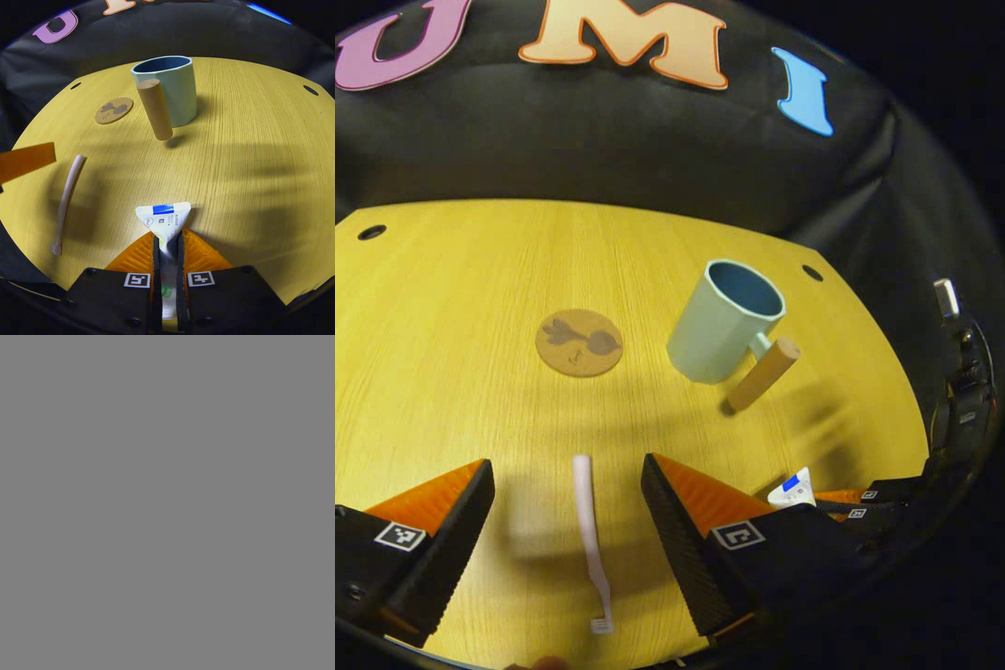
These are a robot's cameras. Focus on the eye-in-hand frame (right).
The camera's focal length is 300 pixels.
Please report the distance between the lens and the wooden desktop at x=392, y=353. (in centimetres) 17.4
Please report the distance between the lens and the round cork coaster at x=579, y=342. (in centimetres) 26.0
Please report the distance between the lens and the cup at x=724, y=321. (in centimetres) 23.2
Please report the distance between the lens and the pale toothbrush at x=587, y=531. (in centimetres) 15.1
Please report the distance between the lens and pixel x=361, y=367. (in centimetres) 15.0
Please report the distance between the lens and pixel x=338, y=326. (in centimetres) 15.7
